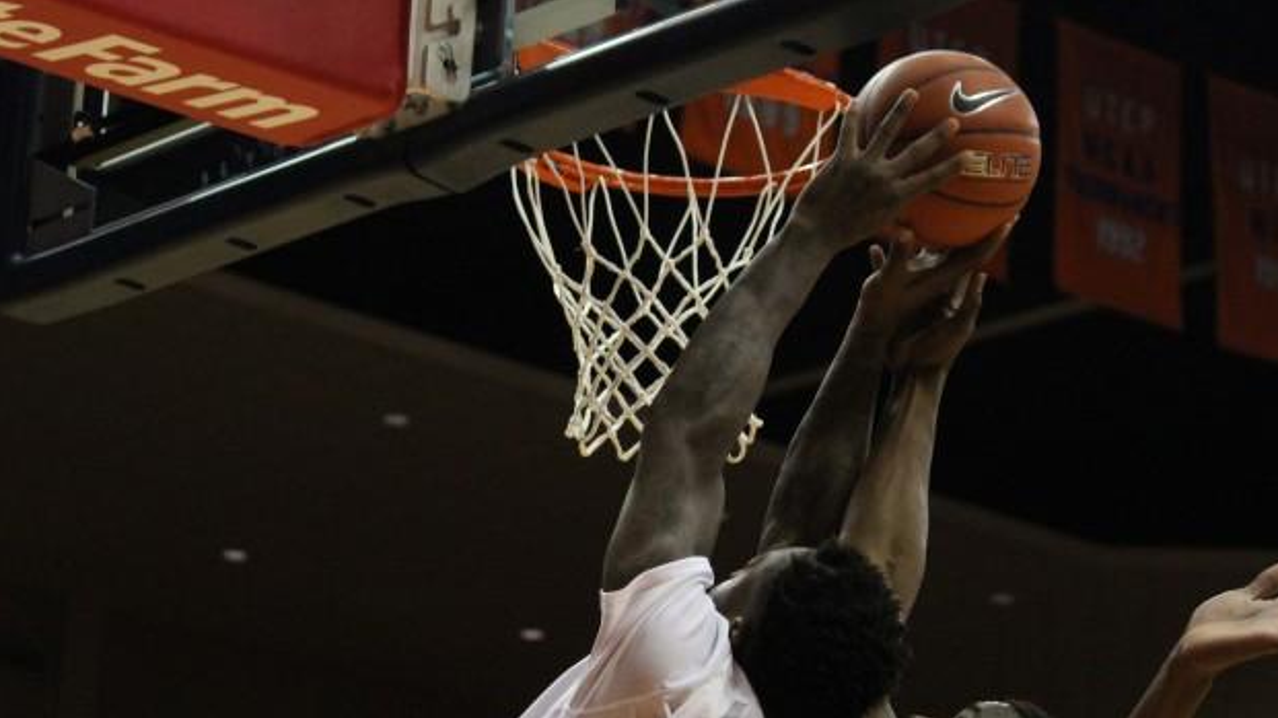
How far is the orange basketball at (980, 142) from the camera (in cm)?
406.2
